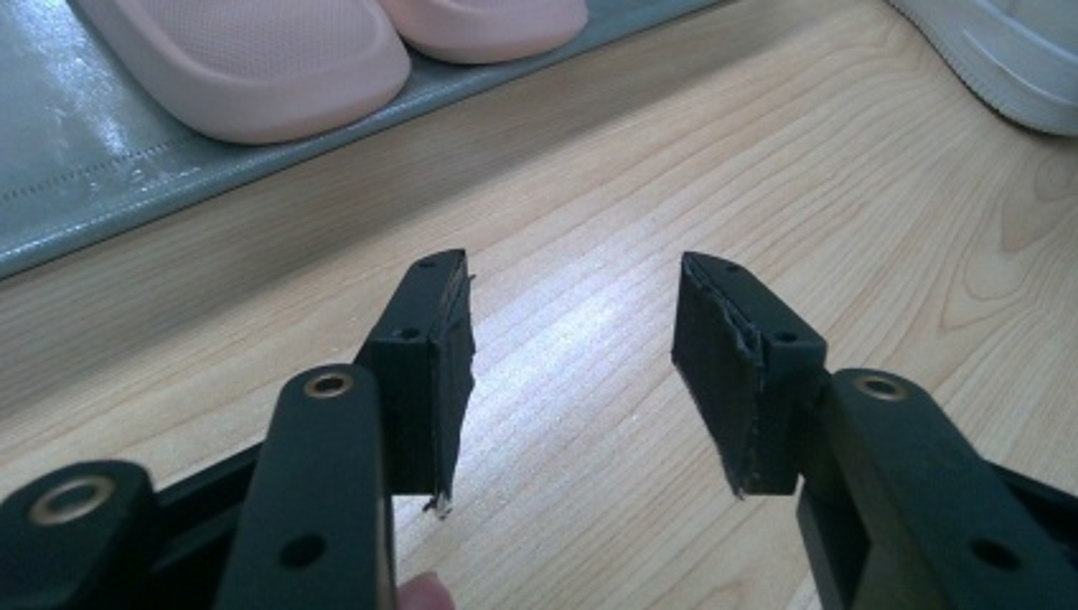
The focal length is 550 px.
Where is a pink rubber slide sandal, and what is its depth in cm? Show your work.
Location: (268, 69)
Opposite edges: (133, 72), (408, 72)
Apparent size = 408 - 133 = 275 px
True size: about 9.2 cm
Distance = focal length * true size / apparent size = 550 * 9.2 / 275 = 18.4 cm
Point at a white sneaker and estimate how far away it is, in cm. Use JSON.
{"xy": [1005, 41], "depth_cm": 30.5}
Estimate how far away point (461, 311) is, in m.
0.10
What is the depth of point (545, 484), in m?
0.16
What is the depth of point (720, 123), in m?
0.26
